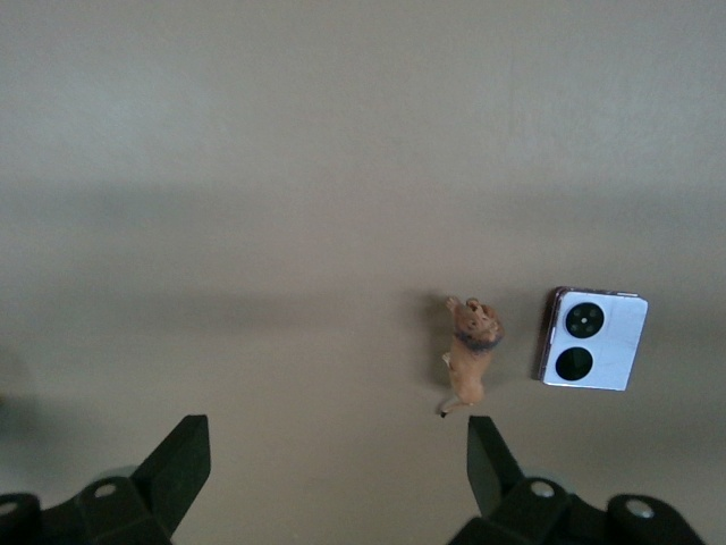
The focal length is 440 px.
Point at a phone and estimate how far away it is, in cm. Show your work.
Position in the image: (593, 329)
Edge pixels: (585, 387), (601, 290)
Apparent size = sqrt((601 - 585)^2 + (387 - 290)^2) = 98 px
Actual size ≈ 8.5 cm
Distance = focal length * actual size / apparent size = 440 * 8.5 / 98 = 38.2 cm
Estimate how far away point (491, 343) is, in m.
0.335
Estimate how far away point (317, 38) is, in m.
0.325
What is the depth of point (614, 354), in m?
0.366
